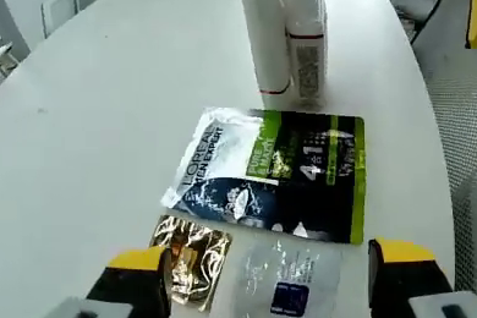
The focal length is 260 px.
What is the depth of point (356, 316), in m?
0.12
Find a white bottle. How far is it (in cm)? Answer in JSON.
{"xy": [303, 10], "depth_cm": 17.7}
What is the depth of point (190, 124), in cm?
26.3
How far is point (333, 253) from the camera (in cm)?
15.8
